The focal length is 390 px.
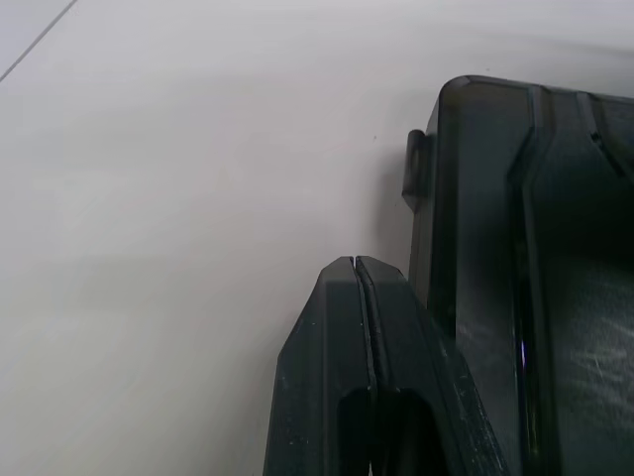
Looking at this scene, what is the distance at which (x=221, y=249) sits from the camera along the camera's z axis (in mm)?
115

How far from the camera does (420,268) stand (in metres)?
0.097

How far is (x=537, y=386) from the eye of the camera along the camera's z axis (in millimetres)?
76

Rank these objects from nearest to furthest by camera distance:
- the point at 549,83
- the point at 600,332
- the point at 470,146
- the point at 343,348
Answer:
the point at 343,348
the point at 600,332
the point at 470,146
the point at 549,83

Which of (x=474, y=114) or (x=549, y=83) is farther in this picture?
(x=549, y=83)

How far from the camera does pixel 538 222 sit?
9.5cm

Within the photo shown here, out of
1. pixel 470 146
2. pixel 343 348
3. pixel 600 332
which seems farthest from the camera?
pixel 470 146

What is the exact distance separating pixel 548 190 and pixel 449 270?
0.038m

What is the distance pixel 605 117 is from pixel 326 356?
0.115 m

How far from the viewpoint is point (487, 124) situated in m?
0.113

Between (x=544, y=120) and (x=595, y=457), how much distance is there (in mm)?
89

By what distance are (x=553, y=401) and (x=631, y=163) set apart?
0.242ft

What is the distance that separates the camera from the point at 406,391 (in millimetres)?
56

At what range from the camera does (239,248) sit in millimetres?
115

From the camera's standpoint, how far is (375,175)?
5.22 inches

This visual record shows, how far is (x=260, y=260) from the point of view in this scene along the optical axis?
0.113 m

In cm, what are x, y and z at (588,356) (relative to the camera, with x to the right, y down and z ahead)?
(5.6, 2.4, 7.9)

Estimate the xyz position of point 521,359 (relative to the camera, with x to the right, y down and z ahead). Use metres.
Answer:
(0.042, 0.024, 0.079)

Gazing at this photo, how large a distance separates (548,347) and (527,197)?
0.127ft

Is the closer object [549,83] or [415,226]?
[415,226]

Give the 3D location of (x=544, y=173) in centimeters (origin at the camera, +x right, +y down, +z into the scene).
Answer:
(6.1, -1.8, 10.4)

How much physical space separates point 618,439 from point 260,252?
0.091m

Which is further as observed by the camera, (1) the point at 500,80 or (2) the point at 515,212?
(1) the point at 500,80
